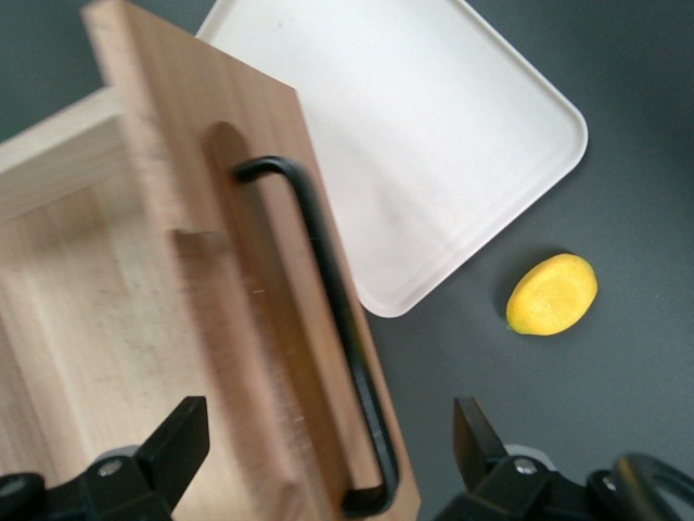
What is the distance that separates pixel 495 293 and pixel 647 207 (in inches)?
5.74

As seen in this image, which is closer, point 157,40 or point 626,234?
point 157,40

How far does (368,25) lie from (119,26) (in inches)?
11.85

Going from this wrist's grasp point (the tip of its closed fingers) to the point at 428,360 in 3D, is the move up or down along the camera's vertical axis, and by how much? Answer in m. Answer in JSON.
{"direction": "down", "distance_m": 0.053}

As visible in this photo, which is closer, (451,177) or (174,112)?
(174,112)

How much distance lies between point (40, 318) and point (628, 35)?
0.527 metres

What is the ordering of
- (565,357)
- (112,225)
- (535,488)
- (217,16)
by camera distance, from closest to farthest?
(535,488), (112,225), (565,357), (217,16)

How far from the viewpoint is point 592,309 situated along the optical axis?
377mm

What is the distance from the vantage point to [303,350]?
0.705 feet

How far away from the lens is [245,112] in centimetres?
23.0

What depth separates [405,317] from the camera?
444 mm

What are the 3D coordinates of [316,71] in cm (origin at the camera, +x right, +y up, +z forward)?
(-3.7, 19.5, 42.8)

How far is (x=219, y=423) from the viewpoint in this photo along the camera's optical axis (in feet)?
0.531

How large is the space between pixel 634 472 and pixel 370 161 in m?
0.368

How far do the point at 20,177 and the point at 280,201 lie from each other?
16.1cm

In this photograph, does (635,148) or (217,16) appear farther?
(217,16)

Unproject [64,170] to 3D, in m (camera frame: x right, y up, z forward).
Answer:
(-0.177, 0.055, 0.254)

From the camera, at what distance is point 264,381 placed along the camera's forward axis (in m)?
0.189

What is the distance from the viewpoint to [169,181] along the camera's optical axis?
0.521 ft

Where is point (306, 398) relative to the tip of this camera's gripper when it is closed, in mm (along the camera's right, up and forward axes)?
(-13, -14, 49)

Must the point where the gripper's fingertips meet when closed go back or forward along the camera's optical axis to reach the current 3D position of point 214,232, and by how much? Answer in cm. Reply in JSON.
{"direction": "forward", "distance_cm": 2.2}

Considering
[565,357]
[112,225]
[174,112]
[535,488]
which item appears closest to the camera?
[535,488]

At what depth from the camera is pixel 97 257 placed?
0.307 meters

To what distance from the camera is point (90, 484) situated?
0.093 meters

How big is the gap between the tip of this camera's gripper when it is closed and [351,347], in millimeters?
24

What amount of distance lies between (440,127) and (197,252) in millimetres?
296

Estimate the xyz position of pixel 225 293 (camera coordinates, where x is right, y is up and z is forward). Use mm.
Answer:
(-54, -14, 178)
